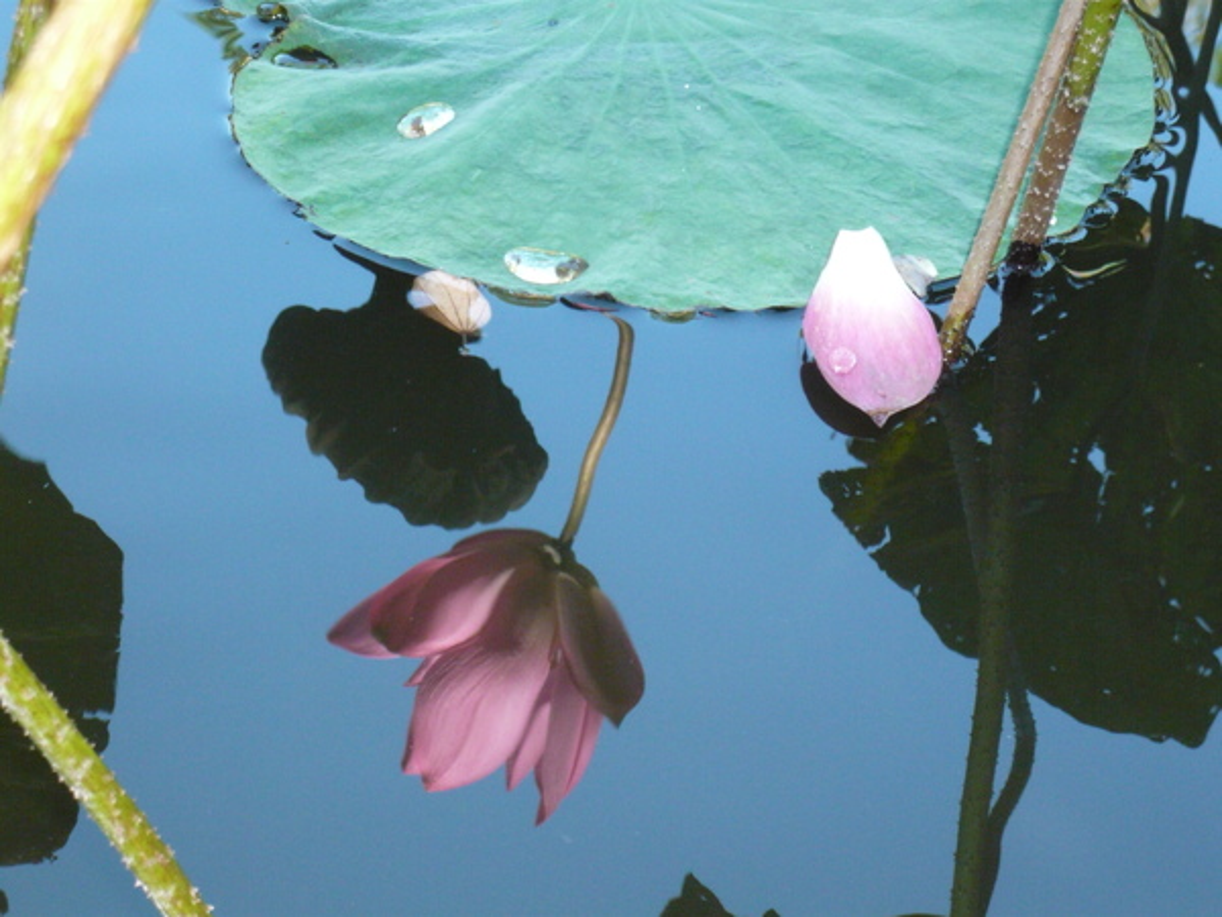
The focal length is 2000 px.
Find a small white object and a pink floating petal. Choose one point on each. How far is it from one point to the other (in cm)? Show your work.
Small white object: pixel (451, 302), depth ≈ 102.3 cm
Pink floating petal: pixel (870, 329), depth ≈ 93.0 cm
Offset across the image ≈ 20.3 cm
Depth offset = 102.3 - 93.0 = 9.3 cm
Straight-line distance = sqrt(offset across the image^2 + depth offset^2) = sqrt(20.3^2 + 9.3^2) = 22.3 cm
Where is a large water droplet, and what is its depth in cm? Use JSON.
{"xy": [544, 265], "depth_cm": 99.2}
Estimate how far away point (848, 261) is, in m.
0.921
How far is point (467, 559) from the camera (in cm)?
88.1
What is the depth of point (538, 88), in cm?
107.9
